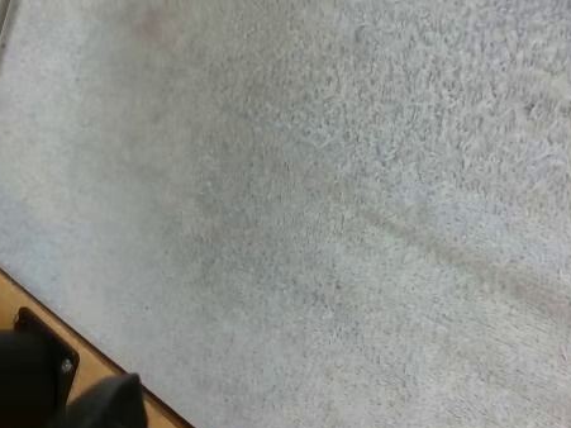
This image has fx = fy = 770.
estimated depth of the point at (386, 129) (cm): 35.4
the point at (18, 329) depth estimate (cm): 55.6
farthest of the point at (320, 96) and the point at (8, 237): point at (8, 237)
